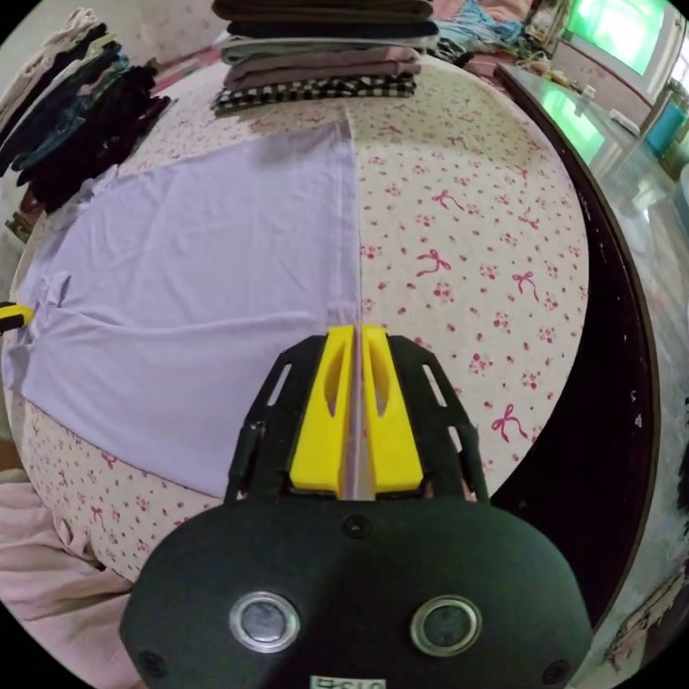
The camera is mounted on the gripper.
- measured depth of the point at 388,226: 26 centimeters
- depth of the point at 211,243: 27 centimeters
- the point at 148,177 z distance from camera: 34 centimeters
